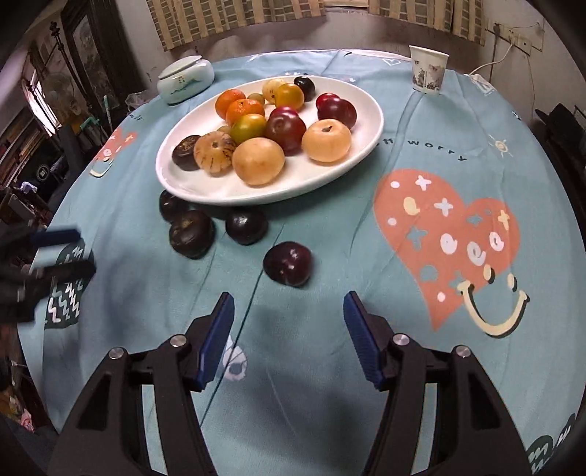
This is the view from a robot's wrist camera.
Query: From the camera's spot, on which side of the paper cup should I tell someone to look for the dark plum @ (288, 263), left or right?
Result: Left.
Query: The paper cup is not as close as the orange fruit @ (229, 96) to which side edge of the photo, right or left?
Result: Left.
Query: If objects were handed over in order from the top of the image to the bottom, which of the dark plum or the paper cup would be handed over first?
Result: The paper cup.
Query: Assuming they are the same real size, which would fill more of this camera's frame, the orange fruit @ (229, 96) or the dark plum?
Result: The dark plum.
